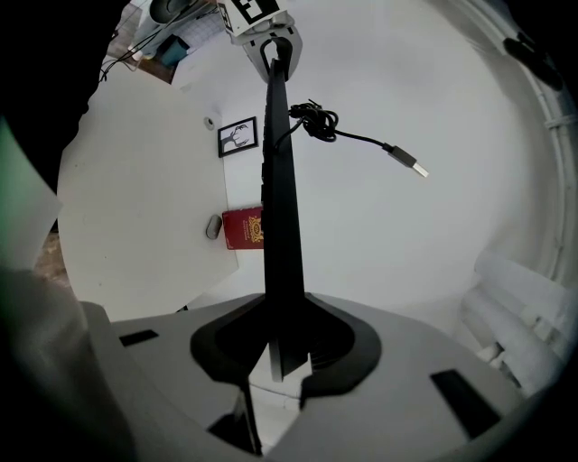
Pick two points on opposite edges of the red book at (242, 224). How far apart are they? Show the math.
Real size ~ 16.5 cm
Edges: (242, 209), (244, 248)
Apparent size = sqrt((244 - 242)**2 + (248 - 209)**2) = 39 px
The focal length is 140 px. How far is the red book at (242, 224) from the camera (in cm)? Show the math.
Distance from the camera = focal length * real size / apparent size = 140 * 16.5 / 39 = 59.2 cm
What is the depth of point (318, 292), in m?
0.566
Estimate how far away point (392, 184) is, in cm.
41.5
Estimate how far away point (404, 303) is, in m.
0.462
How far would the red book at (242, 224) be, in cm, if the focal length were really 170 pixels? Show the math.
Distance from the camera = focal length * real size / apparent size = 170 * 16.5 / 39 = 71.9 cm
